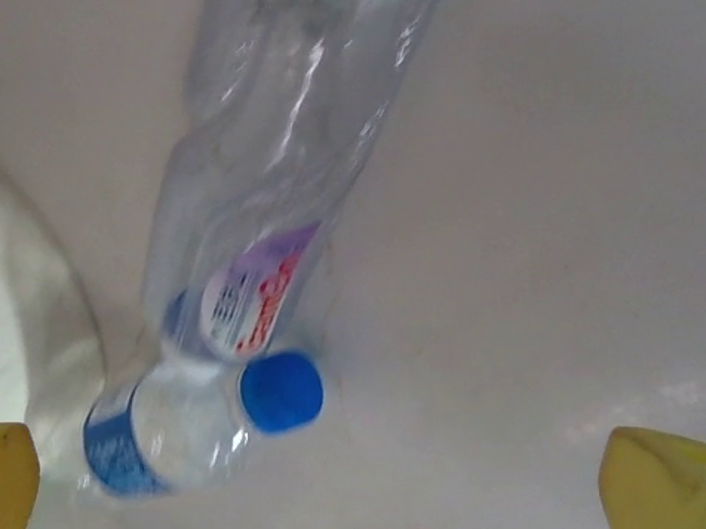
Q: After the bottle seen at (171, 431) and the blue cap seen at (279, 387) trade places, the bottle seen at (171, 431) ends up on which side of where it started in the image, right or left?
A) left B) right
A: B
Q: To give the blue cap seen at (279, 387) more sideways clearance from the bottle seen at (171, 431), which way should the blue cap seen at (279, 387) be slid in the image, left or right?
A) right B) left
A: A
